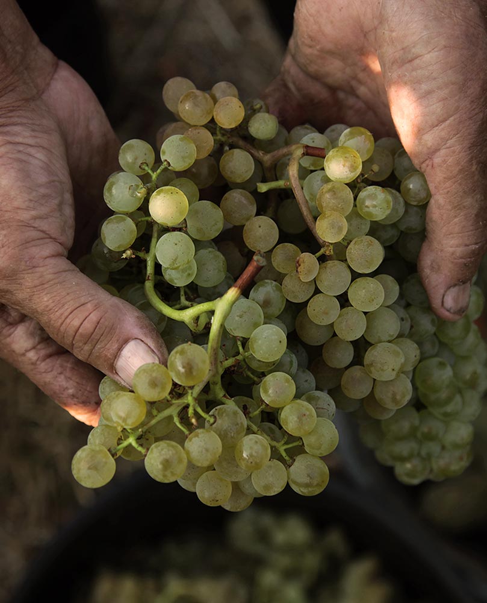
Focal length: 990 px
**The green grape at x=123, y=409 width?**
1.5 cm

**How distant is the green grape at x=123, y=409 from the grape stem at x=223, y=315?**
4.5 cm

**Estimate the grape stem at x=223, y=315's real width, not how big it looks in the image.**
0.4 cm

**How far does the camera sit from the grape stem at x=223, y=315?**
33.2 cm

